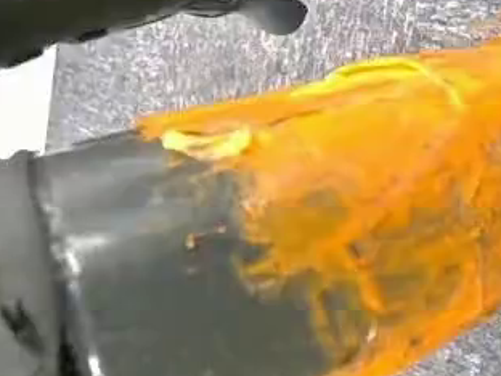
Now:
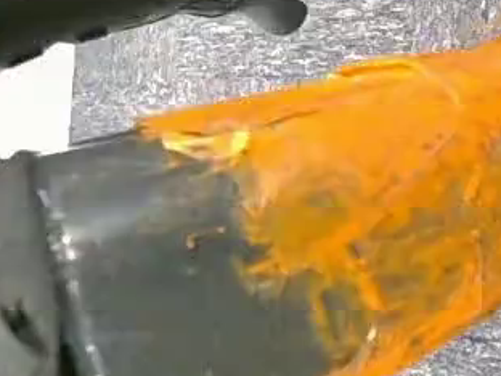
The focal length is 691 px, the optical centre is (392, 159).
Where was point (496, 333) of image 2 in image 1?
hidden
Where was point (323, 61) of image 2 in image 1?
out of view
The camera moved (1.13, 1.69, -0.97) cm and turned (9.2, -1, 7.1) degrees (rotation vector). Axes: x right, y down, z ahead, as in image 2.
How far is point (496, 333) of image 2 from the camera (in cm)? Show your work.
In image 1: hidden, so can't triangulate
Depth ~ 69.6 cm
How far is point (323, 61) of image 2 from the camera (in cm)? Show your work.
In image 1: out of view, so can't triangulate
Depth ~ 84.6 cm
